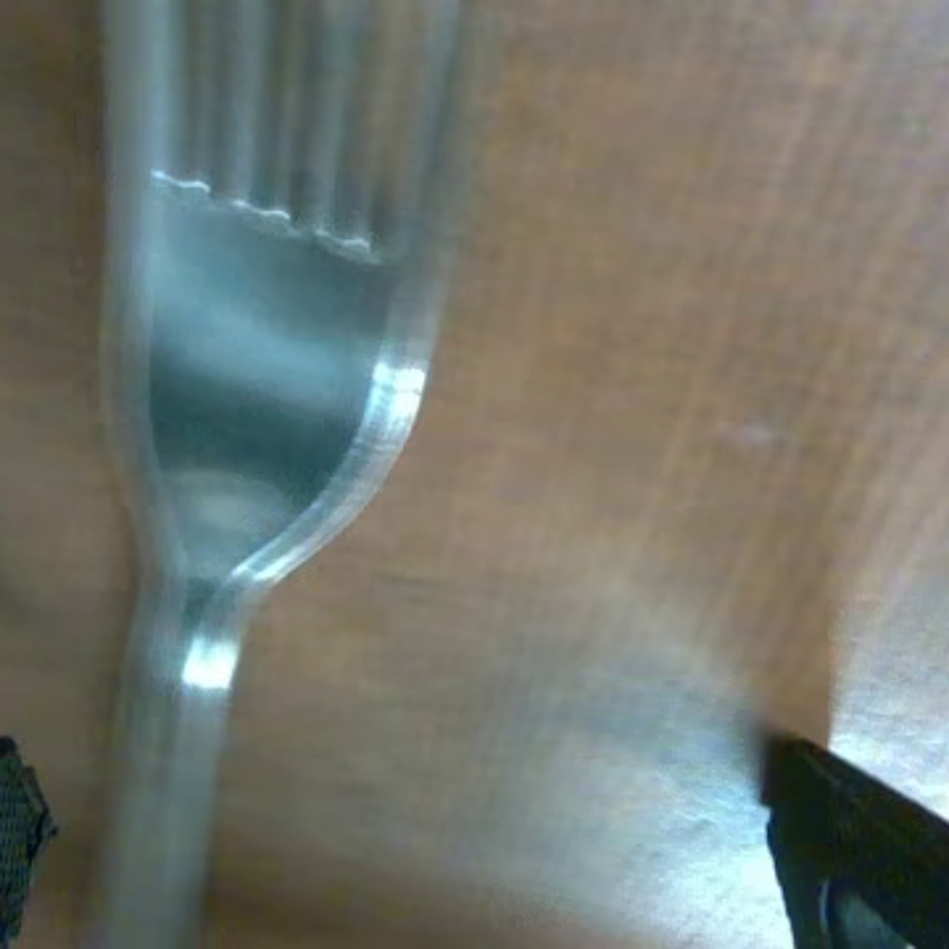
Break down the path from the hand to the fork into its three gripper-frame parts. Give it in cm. left: 0.9 centimetres, then up: 6.8 centimetres, then forward: 0.3 centimetres
